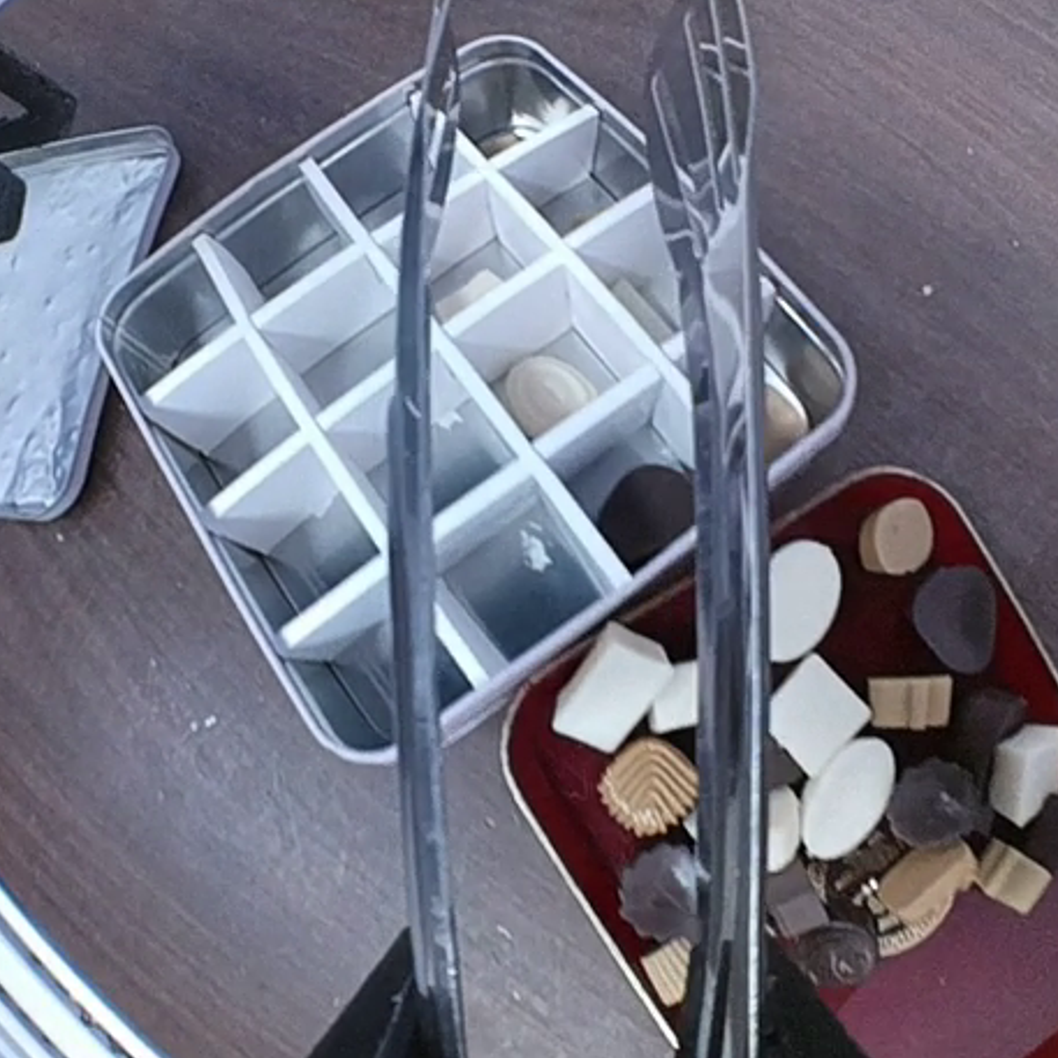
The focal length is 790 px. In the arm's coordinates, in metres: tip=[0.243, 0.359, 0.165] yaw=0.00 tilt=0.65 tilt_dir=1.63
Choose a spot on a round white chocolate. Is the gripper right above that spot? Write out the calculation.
Round white chocolate: pixel (846, 799)
Spot straight below the gripper: (606, 820)
Offset right in the image ≈ 0.073 m
Offset up in the image ≈ 0.005 m
Image right, in the arm's axes = (cos(yaw), sin(yaw)) = (cos(0.00), sin(0.00)) = (1.000, 0.000)
Image up, in the arm's axes = (-sin(yaw), cos(yaw)) = (0.000, 1.000)
Move = offset right × image right + offset up × image up = 0.073 × (1.000, 0.000) + 0.005 × (0.000, 1.000) = (0.073, 0.005) m
Goal = tip + move = (0.243, 0.359) + (0.073, 0.005) = (0.316, 0.364) m
Length of the move = √(0.073² + 0.005²) = 0.073 m
Lined up (within 0.02 m)? 0.073 ≥ 0.02, so no
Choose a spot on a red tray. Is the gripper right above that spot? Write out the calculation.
Red tray: pixel (1010, 1005)
Spot straight below the gripper: (606, 820)
Offset right in the image ≈ 0.147 m
Offset up in the image ≈ -0.084 m
Image right, in the arm's axes = (cos(yaw), sin(yaw)) = (cos(0.00), sin(0.00)) = (1.000, 0.000)
Image up, in the arm's axes = (-sin(yaw), cos(yaw)) = (0.000, 1.000)
Move = offset right × image right + offset up × image up = 0.147 × (1.000, 0.000) + (-0.084) × (0.000, 1.000) = (0.147, -0.084) m
Goal = tip + move = (0.243, 0.359) + (0.147, -0.084) = (0.390, 0.275) m
Length of the move = √(0.147² + (-0.084)²) = 0.169 m
Lined up (within 0.02 m)? 0.169 ≥ 0.02, so no
